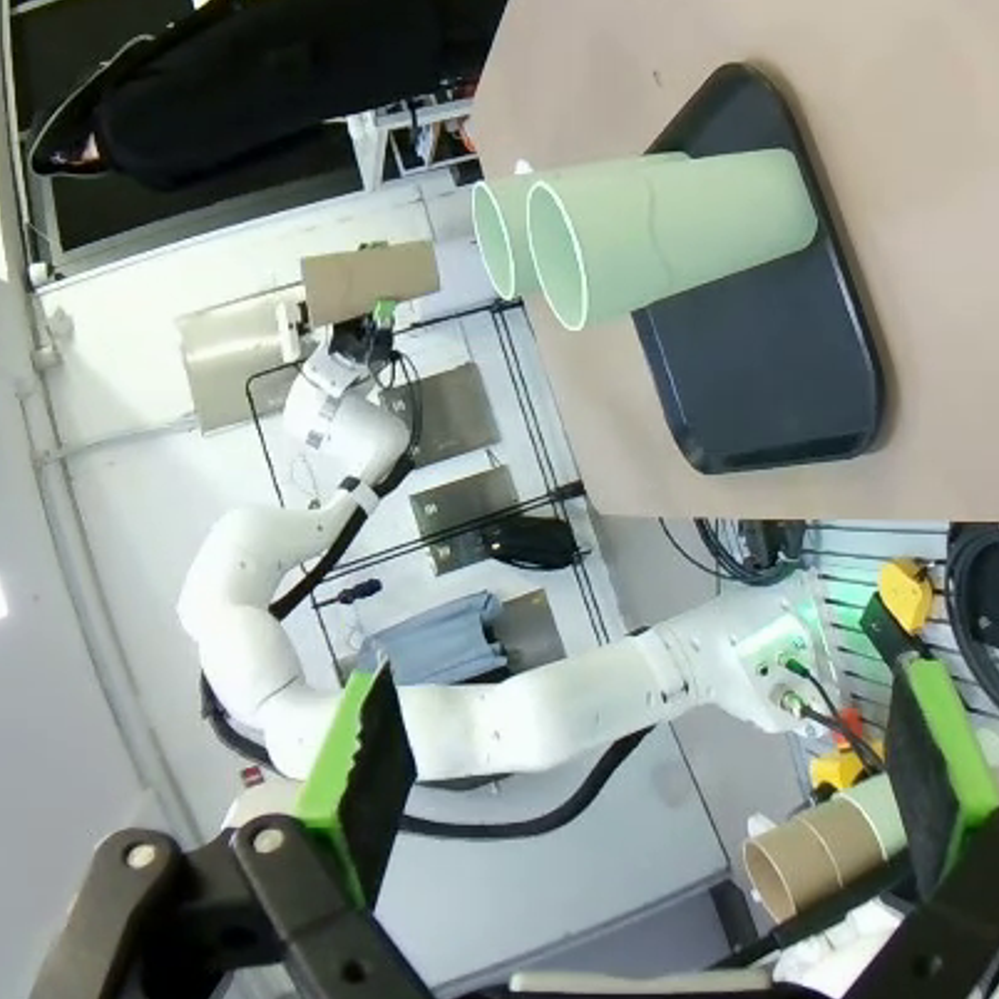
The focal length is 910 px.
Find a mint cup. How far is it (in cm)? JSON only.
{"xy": [627, 237], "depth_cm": 47.1}
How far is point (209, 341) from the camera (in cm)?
389.4
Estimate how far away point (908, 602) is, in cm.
80.3
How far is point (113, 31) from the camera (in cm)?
371.1
